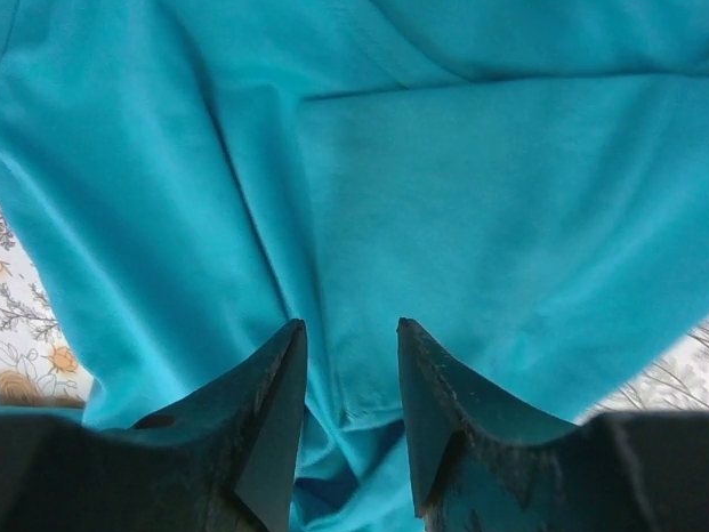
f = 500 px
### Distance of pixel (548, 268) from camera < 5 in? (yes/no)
no

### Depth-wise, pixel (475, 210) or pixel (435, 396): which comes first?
pixel (435, 396)

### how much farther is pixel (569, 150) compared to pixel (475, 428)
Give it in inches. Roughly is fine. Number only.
5

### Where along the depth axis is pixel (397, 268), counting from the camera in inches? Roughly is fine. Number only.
9

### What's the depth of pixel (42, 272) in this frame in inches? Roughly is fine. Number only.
9

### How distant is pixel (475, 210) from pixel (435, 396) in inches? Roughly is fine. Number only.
5

